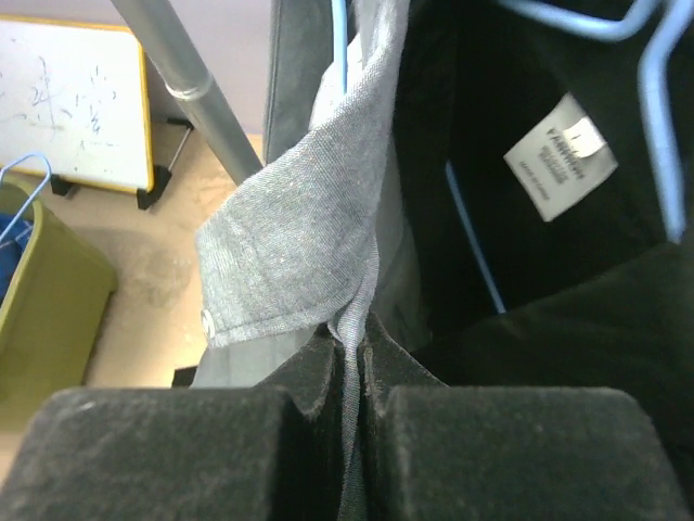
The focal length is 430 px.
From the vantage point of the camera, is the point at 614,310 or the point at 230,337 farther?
the point at 230,337

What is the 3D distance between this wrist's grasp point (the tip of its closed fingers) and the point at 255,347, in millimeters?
330

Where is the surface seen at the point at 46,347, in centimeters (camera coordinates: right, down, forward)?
(-33.3, 8.8, 45.4)

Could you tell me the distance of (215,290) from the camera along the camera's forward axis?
130mm

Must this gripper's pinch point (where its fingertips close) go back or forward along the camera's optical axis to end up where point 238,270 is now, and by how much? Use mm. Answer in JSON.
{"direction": "back", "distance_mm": 28}

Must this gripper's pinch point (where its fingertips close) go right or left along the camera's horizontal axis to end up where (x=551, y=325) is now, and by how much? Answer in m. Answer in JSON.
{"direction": "right", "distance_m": 0.055}

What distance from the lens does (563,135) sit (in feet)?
0.459

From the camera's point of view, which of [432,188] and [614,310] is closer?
[614,310]

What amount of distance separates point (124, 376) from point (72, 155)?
0.330 m

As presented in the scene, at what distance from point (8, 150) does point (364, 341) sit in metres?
0.772

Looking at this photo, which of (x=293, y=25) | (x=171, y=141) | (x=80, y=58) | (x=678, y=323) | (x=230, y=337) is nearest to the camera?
(x=678, y=323)

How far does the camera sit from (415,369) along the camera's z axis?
0.088m

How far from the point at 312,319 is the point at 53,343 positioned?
48.3 cm

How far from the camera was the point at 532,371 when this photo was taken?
126mm

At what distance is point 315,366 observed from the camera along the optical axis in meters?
0.089

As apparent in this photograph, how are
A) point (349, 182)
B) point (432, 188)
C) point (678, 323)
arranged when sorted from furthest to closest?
1. point (432, 188)
2. point (349, 182)
3. point (678, 323)

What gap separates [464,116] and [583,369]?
0.131 m

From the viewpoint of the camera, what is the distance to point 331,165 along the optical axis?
0.106m

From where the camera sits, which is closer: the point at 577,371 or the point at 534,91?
the point at 577,371

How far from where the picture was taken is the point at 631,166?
0.116m

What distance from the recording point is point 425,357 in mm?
182

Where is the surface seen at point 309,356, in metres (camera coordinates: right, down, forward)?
(-0.010, 0.020, 0.095)

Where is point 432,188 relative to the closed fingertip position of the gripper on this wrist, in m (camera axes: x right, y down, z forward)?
(0.044, -0.059, 0.085)

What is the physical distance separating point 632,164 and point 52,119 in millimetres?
722

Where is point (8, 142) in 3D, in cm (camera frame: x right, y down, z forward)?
(-52.0, -18.5, 63.1)

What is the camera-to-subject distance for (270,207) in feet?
0.365

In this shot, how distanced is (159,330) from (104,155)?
0.264 metres
